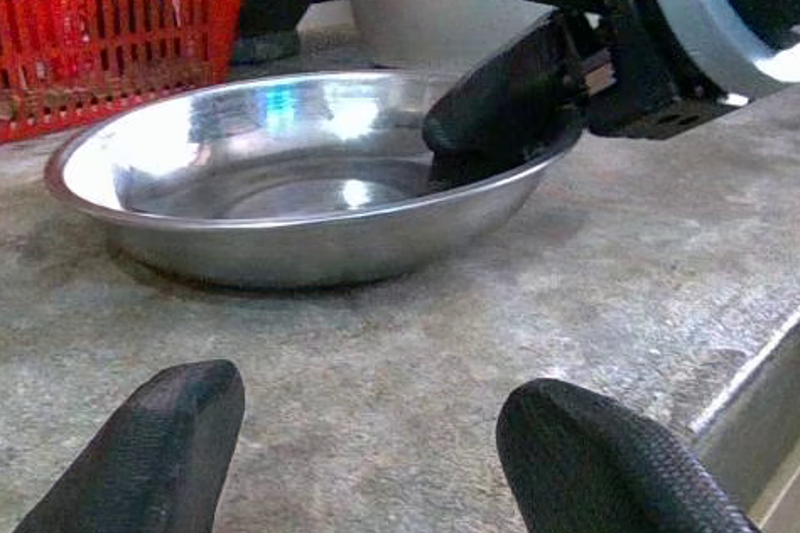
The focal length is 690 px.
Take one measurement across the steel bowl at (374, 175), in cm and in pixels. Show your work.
Physical span: about 13.3 cm
Opposite edges: (57, 197), (549, 164)
Span in the image = sqrt((549 - 57)^2 + (197 - 164)^2) = 493 px
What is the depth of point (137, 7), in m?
0.38
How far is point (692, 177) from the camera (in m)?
0.25
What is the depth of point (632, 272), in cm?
19.1
